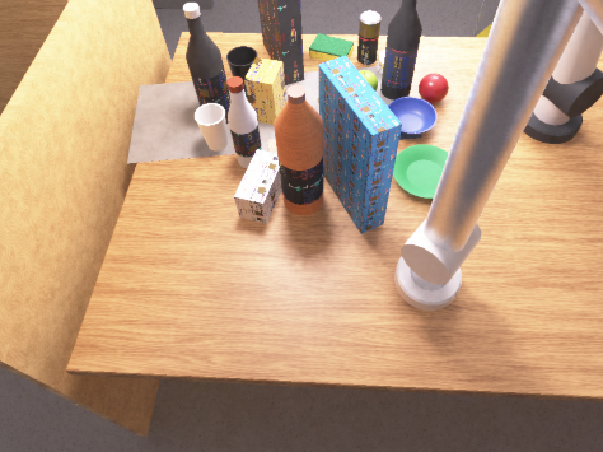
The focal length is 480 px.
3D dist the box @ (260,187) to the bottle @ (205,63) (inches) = 11.7
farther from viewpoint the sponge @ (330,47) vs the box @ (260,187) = sponge
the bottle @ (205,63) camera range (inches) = 39.4
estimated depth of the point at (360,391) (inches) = 58.5
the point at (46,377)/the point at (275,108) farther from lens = point at (275,108)
